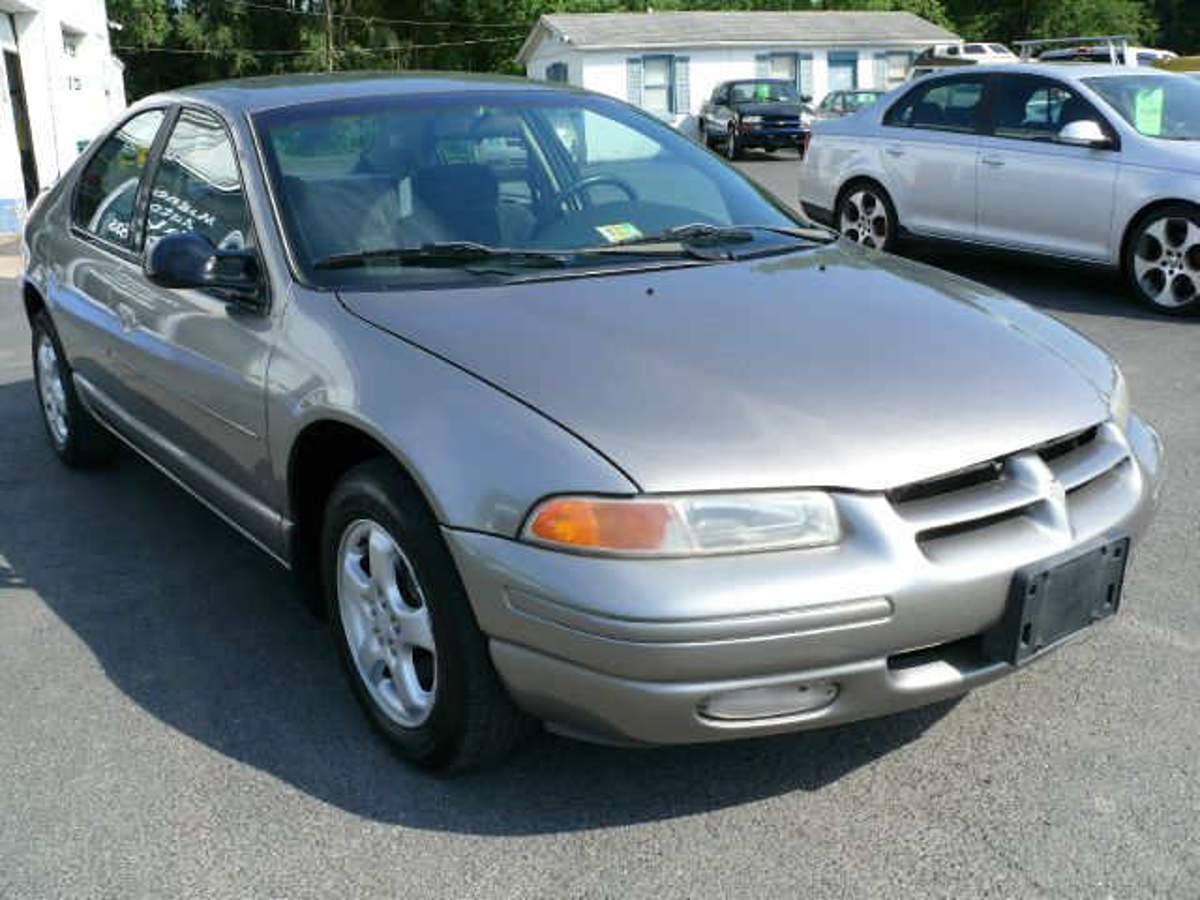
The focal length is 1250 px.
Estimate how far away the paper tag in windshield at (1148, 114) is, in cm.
787.9
